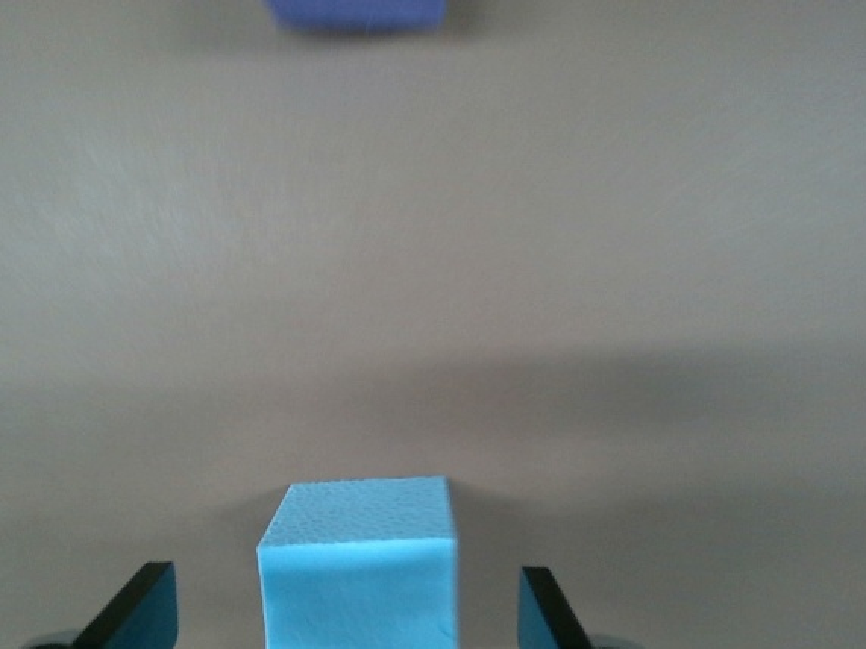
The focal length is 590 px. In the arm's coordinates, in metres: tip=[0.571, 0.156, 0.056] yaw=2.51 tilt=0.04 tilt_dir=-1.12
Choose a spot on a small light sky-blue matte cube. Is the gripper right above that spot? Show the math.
Small light sky-blue matte cube: at (360, 599)
Spot straight below the gripper: (353, 579)
Gap right in the image ≈ 0.003 m
Gap up in the image ≈ -0.002 m
Image right, in the arm's axes = (cos(yaw), sin(yaw)) = (cos(2.51), sin(2.51)) = (-0.807, 0.590)
Image up, in the arm's axes = (-sin(yaw), cos(yaw)) = (-0.590, -0.807)
Move = gap right × image right + gap up × image up = 0.003 × (-0.807, 0.590) + (-0.002) × (-0.590, -0.807) = (-0.001, 0.003) m
New position = tip + move = (0.571, 0.156) + (-0.001, 0.003) = (0.570, 0.159) m
Length of the move = √((-0.001)² + 0.003²) = 0.003 m
Lined up (within 0.02 m)? 0.003 < 0.02, so yes
